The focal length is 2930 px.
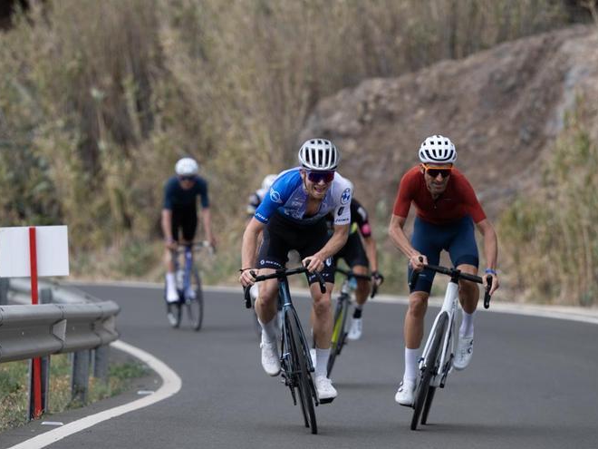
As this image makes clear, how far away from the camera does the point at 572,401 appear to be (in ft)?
73.9

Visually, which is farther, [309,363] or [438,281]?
[438,281]

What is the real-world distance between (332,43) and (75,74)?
794 centimetres

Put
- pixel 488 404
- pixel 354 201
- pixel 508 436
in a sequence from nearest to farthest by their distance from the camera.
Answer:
1. pixel 508 436
2. pixel 488 404
3. pixel 354 201

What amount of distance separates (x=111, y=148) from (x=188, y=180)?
29387mm

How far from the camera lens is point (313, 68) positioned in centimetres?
6144

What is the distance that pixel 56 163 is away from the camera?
2478 inches

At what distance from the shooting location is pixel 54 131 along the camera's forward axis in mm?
64587

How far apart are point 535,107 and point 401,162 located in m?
2.84

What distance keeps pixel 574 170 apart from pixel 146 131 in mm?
26027

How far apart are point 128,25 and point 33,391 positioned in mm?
49424

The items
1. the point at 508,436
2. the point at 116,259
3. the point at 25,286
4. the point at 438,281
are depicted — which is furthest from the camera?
the point at 116,259

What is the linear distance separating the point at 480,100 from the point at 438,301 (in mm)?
16227

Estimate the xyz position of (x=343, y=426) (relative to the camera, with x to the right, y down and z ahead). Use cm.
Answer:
(30, 135, 1963)

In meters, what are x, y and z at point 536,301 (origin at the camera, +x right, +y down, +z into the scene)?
(3.41, 1.10, 42.09)

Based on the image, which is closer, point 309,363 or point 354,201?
point 309,363

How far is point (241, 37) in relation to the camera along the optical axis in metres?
61.1

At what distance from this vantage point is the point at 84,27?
67.7 metres

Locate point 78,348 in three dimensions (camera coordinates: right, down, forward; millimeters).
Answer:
(-1624, 914, 21582)

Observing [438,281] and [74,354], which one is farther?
[438,281]

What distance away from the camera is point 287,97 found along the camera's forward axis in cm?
6031

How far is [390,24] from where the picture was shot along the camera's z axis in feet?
200

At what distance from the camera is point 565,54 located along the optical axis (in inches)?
2215
